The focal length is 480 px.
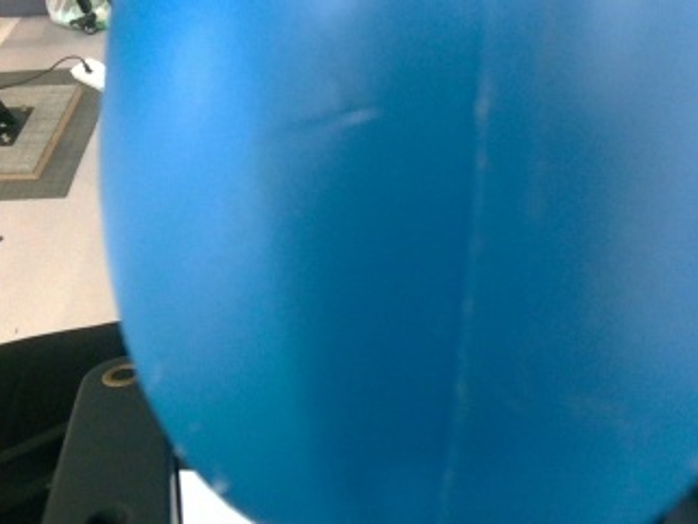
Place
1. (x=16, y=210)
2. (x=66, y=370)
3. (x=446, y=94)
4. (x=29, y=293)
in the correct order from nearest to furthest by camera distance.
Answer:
1. (x=446, y=94)
2. (x=66, y=370)
3. (x=29, y=293)
4. (x=16, y=210)

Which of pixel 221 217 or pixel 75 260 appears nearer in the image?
pixel 221 217

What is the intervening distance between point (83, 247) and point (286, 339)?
1.36 meters

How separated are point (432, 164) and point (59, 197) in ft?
5.06

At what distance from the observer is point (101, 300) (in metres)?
1.12

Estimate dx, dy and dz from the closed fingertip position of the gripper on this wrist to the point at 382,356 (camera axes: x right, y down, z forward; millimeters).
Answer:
(0, 4, -62)

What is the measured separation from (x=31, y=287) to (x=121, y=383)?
1314 millimetres

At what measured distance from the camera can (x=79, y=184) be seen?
1.35 m

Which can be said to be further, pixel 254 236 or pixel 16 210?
pixel 16 210

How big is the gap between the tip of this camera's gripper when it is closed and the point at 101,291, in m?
1.19

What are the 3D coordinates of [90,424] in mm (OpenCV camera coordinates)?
(-40, 25, 72)

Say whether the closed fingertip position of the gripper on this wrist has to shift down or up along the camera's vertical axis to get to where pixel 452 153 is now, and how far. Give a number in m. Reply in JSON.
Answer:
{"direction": "up", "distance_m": 0.016}

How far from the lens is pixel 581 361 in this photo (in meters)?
0.05

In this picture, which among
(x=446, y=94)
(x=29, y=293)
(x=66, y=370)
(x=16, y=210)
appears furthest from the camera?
(x=16, y=210)

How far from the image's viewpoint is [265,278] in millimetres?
50

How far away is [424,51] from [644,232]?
0.03 m

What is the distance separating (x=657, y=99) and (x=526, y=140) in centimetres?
1.3

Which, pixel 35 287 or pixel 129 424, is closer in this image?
pixel 129 424

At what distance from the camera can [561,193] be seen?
46mm

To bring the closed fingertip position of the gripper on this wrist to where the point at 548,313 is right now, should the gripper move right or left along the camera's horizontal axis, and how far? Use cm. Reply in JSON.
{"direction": "right", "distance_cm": 1.7}

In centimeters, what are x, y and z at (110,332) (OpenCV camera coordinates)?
(-23.2, 6.9, 44.8)

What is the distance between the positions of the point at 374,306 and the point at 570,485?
32mm

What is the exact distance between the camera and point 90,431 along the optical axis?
7.1cm

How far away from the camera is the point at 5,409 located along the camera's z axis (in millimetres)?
379

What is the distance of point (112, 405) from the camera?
7.7 cm

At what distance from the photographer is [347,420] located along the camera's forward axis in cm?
5.4

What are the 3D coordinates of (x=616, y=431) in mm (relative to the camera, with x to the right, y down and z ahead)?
(30, 19, 55)
